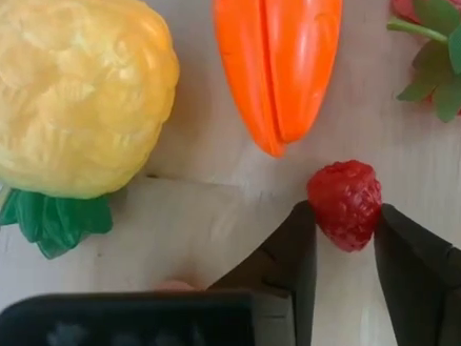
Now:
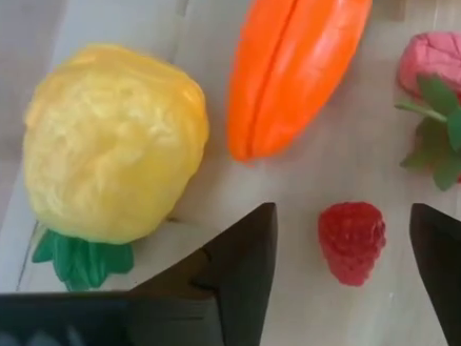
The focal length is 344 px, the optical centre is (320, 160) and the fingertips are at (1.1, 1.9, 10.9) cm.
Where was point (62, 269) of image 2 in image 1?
[30, 230]
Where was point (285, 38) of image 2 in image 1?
out of view
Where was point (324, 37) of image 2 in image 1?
out of view
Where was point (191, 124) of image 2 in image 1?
[151, 55]
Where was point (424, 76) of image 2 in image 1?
out of view
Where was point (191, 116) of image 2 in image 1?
[149, 46]
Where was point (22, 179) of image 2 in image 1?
out of view
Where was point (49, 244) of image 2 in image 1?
[14, 204]
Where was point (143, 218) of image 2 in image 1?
[110, 168]
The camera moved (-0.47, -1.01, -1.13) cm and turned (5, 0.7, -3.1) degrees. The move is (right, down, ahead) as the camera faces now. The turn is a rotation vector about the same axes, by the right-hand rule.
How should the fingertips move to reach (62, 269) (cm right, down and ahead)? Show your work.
Match in image 1: (30, 230)
Lens distortion: small
Corrected for the turn = (30, 230) rotated by (-5, -0.7, 3.1) degrees = (12, 246)
Disparity in x = 12 − 62 = -50 px
Pixels from centre = 12 − 320 = -308 px
Depth = (focal length × move right − pixels from centre × move ahead) / disparity = (344 × (-0.47) − (-308) × (-1.13)) / (-50) = (-161.68 − 348.04) / (-50) = -509.72 / (-50) = 10.2 cm
Right of the camera ≈ -7.8 cm
Down from the camera ≈ 3.3 cm
From the fingertips = (right, down, depth) − fingertips = (-7.8, 3.3, 10.2) − (1.1, 1.9, 10.9) = (-8.9, 1.4, -0.7) cm
Between the fingers? no
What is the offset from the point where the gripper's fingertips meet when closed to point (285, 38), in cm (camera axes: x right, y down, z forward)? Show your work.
Match in image 1: out of view, so can't triangulate
Depth ≈ 9.7 cm
Right of the camera = (x − centre x) × depth / focal length = (285 − 320) × 9.7 / 344 = -1.0 cm
Down from the camera = (y − centre y) × depth / focal length = (38 − 160) × 9.7 / 344 = -3.4 cm
From the fingertips = (right, down, depth) − fingertips = (-1.0, -3.4, 9.7) − (1.1, 1.9, 10.9) = (-2.1, -5.3, -1.2) cm
Between the fingers? no
